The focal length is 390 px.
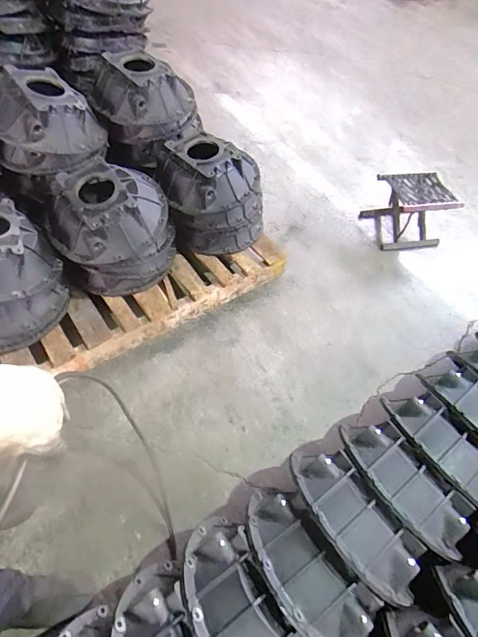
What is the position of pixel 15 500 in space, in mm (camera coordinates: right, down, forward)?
(-584, 476, 1011)

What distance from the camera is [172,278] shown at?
4.823 ft

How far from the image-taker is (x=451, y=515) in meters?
0.850

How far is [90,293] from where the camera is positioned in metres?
1.335

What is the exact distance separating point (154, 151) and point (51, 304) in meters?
0.681

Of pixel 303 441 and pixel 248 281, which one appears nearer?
pixel 303 441

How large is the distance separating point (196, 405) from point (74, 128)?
1001 mm

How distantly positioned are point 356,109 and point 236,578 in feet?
8.141

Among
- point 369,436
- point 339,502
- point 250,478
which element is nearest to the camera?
point 339,502

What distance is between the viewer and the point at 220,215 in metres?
1.342

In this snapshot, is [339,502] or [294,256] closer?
[339,502]

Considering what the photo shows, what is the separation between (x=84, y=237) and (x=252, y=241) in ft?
2.102

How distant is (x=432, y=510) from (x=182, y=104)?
1.508 m

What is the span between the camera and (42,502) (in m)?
1.030

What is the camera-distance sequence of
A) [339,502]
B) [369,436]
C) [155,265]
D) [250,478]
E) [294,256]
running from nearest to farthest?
[339,502]
[369,436]
[250,478]
[155,265]
[294,256]

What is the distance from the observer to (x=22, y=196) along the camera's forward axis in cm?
140.1

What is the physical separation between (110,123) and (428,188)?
128.4 cm

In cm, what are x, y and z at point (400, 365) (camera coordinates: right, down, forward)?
(57.3, 16.6, 137.4)

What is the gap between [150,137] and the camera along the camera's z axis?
56.10 inches

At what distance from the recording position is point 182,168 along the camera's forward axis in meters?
1.319

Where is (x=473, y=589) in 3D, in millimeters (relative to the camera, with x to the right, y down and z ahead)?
(485, 560, 798)

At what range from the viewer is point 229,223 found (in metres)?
1.388

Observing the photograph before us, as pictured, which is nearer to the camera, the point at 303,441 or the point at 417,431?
the point at 417,431
